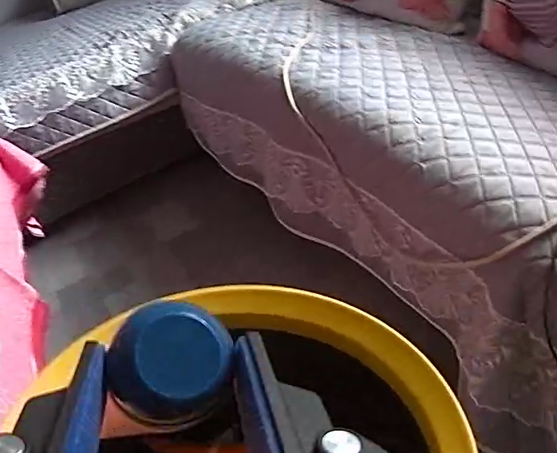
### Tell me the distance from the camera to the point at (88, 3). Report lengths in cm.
Roughly 152 centimetres from the viewpoint.

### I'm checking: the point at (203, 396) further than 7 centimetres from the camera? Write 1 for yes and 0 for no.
1

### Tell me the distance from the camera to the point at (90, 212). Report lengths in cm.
129 centimetres from the camera.

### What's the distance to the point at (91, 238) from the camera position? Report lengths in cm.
The camera is 121 centimetres from the point at (91, 238).

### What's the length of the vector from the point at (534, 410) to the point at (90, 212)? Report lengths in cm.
Roughly 117 centimetres.

